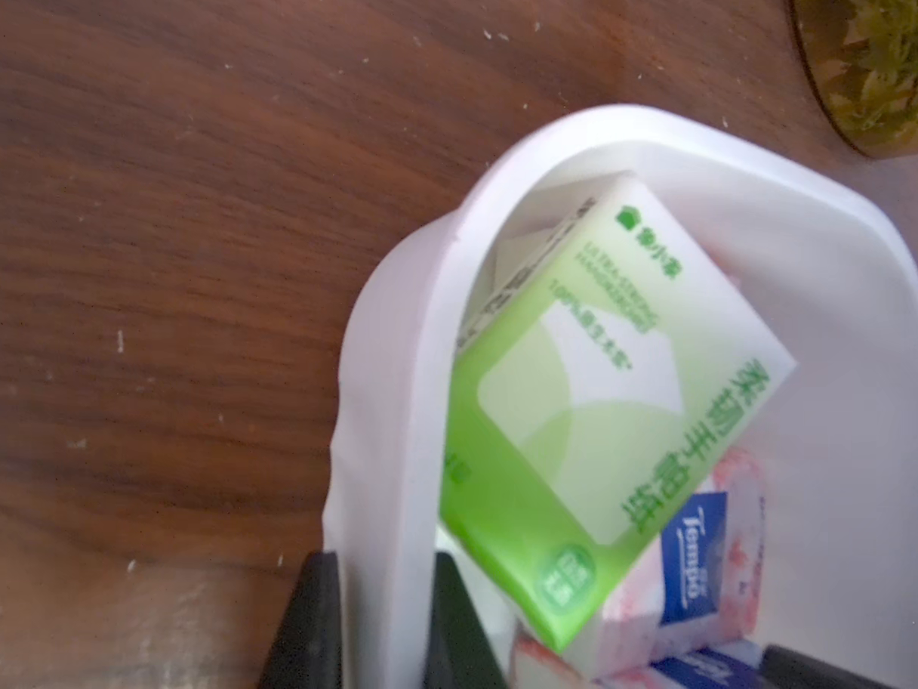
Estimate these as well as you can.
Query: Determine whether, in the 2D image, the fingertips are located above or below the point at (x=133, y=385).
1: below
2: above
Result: 1
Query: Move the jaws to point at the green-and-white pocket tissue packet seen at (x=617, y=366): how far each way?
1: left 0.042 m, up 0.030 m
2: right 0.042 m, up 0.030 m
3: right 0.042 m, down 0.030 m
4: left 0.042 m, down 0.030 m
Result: 2
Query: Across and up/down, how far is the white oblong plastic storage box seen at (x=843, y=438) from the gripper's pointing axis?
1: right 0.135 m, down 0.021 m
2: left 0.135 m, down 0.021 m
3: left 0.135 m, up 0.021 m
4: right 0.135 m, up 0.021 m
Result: 1
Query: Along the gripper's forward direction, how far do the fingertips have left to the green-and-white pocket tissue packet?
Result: 0.017 m.
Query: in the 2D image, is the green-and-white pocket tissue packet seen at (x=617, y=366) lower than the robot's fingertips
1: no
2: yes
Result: 1
